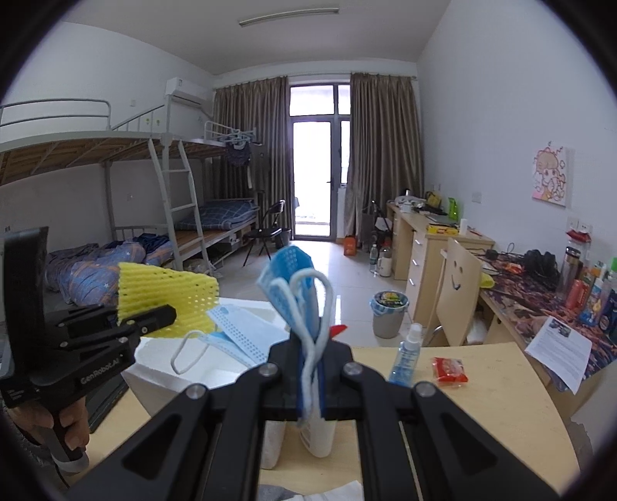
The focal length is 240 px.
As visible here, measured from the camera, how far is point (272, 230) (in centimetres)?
287.3

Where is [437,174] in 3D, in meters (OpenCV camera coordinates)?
(1.575, -1.088, 2.462)

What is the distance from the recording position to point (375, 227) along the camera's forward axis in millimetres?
2896

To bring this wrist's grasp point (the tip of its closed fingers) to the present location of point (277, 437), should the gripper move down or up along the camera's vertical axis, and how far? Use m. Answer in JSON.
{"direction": "down", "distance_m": 0.171}

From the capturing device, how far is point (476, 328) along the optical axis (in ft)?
2.392

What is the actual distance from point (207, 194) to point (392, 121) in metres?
3.153

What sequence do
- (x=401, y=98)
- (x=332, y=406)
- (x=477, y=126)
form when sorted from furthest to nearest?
(x=401, y=98), (x=477, y=126), (x=332, y=406)

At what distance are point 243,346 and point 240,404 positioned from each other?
0.083 metres

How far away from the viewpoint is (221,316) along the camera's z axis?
162mm

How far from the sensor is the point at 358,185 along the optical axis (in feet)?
10.639

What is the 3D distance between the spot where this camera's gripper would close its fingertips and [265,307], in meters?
0.194

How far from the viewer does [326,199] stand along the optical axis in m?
3.629

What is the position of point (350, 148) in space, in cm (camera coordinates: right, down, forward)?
(60.0, -166.4, 313.2)

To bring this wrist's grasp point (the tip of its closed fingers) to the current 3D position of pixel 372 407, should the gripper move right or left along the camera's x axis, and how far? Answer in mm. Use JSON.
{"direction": "right", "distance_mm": 18}

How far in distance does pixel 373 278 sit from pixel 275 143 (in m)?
2.452

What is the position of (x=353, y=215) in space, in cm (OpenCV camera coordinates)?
(65.1, -69.3, 340.3)

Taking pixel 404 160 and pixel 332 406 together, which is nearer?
pixel 332 406

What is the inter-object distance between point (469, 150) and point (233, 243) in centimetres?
291.8

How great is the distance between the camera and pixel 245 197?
360.2 centimetres

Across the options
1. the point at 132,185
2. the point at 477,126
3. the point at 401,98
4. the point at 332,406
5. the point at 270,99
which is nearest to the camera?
the point at 332,406

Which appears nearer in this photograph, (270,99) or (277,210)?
(277,210)

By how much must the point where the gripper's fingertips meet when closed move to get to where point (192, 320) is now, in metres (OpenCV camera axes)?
(-0.116, 0.020, 0.078)

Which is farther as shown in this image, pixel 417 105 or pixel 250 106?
pixel 250 106

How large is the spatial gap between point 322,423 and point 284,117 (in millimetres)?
3772

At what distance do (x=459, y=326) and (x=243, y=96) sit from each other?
13.404ft

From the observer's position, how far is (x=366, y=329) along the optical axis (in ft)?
5.534

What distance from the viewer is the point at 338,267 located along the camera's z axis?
281.7cm
